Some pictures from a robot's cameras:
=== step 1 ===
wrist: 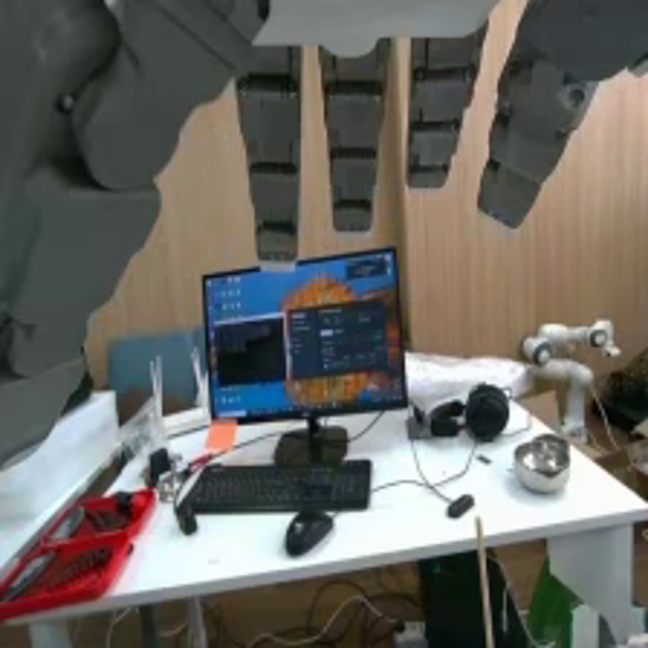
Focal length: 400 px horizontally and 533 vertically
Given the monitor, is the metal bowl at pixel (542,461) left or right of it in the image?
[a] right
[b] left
[a]
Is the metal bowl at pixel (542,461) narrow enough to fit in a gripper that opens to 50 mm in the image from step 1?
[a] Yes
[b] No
[b]
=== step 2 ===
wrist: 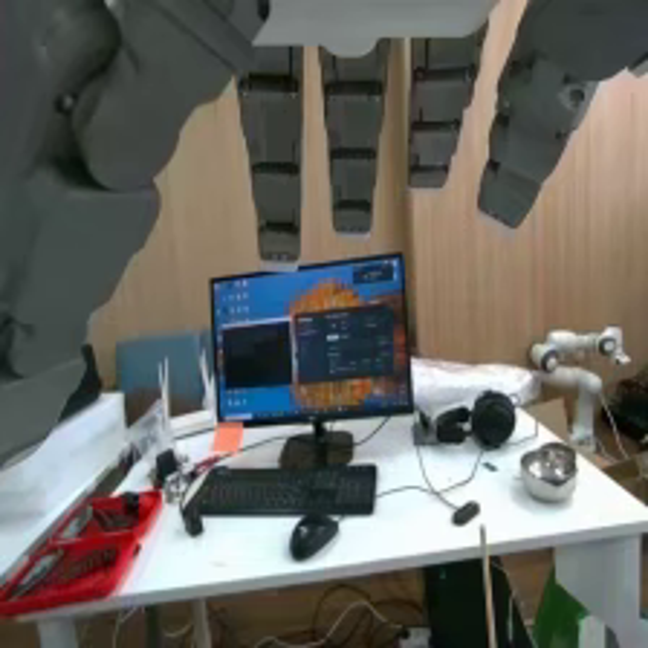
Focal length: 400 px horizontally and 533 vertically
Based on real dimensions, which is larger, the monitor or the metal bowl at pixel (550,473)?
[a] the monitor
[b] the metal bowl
[a]
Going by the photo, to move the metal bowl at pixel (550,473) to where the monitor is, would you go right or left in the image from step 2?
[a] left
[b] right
[a]
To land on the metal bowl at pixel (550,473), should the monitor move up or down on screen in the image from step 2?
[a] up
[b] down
[b]
